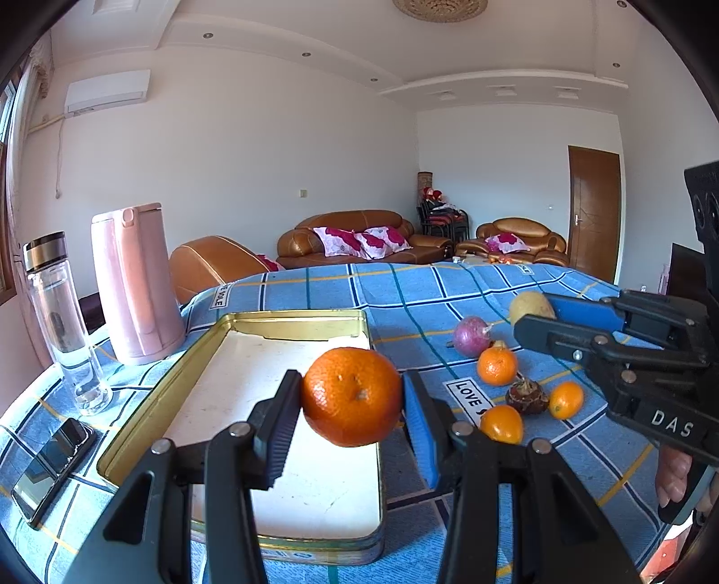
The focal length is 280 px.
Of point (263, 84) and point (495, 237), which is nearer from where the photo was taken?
point (263, 84)

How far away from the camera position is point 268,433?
0.074 meters

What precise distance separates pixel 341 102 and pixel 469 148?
2157 mm

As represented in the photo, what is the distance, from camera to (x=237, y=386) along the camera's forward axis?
272 mm

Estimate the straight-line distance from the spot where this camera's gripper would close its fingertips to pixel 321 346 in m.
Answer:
0.227

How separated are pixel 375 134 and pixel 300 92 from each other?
1351 millimetres

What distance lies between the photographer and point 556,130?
2551 millimetres

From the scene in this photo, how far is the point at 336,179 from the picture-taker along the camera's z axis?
10.083 feet

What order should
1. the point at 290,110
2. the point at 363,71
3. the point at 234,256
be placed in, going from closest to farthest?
the point at 234,256, the point at 290,110, the point at 363,71

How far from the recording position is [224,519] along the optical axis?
0.138 feet

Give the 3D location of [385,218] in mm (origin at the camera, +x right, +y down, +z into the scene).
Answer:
(445, -1151, 3421)

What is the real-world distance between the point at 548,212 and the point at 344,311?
13.905 feet

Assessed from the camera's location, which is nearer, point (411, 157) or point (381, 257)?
point (381, 257)

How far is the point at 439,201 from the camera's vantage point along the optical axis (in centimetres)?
392.4

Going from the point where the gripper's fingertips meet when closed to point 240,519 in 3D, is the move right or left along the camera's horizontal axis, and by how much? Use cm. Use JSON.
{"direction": "left", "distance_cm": 2.4}

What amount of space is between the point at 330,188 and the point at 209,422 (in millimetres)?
3228

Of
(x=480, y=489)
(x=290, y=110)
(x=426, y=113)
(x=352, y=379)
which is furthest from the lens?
(x=426, y=113)

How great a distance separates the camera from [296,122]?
2.484 metres

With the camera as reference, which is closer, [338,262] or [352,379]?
[352,379]

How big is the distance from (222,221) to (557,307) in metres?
2.619

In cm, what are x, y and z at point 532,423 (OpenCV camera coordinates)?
(16.9, 10.9, 20.0)

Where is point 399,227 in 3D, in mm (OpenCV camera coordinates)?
(646, -1084, 3571)

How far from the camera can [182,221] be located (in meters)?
1.966

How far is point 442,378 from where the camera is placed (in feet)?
0.934

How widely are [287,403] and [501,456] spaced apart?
0.243 feet

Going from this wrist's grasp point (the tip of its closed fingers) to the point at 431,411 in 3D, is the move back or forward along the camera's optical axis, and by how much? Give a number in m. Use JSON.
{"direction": "back", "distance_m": 0.045}

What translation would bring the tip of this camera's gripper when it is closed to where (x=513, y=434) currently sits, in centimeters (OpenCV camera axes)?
(12.5, 6.3, 3.7)
